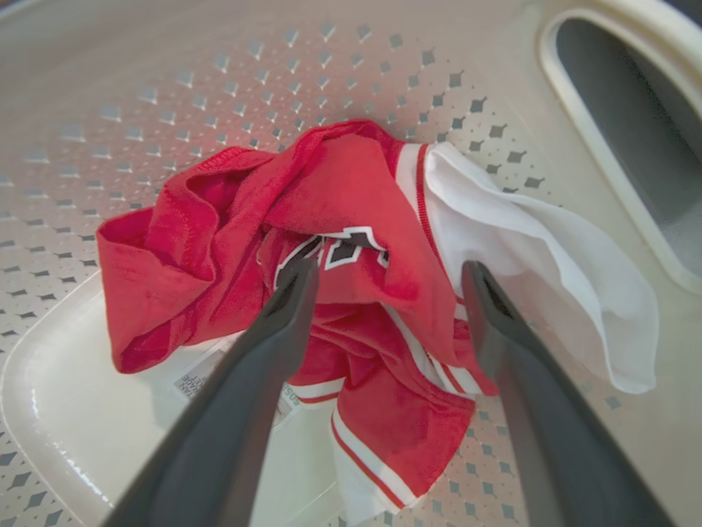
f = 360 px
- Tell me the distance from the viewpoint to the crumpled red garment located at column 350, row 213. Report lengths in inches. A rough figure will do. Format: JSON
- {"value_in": 5}
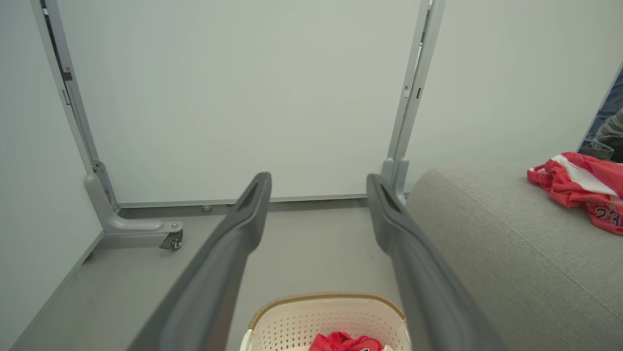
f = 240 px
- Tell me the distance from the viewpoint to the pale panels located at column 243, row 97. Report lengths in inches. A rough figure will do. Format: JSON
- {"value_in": 28}
